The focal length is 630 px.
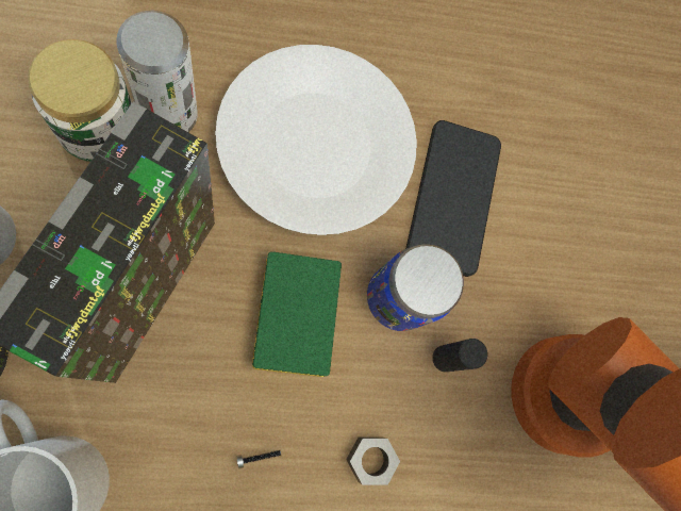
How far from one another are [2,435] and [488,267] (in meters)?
0.44

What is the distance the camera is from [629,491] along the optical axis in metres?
0.60

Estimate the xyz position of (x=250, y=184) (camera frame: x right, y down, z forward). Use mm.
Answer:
(-83, -66, 586)

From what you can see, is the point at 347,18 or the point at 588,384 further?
the point at 347,18

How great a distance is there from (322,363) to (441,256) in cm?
13.8

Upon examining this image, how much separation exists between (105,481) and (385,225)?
33.3cm

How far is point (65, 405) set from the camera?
1.754 ft

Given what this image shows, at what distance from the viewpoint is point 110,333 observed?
427mm

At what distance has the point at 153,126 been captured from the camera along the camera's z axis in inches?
15.61

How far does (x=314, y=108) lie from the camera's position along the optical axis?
0.63 meters

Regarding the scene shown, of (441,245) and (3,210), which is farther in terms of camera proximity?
(441,245)

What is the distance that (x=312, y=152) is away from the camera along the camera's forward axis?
61.6 centimetres

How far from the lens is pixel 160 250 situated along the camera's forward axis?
1.432ft

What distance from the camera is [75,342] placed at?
36.2 cm

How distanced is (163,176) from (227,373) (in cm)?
23.0

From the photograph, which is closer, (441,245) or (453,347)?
(453,347)

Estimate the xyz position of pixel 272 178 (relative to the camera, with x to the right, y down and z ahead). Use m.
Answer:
(-0.064, -0.073, 0.603)
